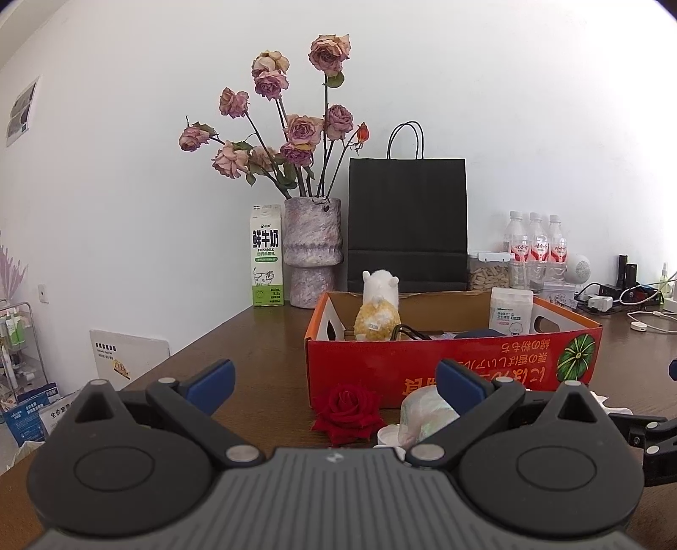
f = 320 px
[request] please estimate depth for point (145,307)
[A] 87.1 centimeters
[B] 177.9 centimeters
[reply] [A]
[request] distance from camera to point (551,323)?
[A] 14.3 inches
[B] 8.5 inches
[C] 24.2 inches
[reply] [A]
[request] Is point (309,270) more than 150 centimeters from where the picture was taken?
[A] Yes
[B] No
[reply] [B]
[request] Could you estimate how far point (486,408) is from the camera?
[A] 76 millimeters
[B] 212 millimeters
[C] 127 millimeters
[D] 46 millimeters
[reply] [A]
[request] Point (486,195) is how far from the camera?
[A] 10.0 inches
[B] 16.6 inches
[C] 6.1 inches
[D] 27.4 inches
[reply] [D]
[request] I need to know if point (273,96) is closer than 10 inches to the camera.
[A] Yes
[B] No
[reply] [B]
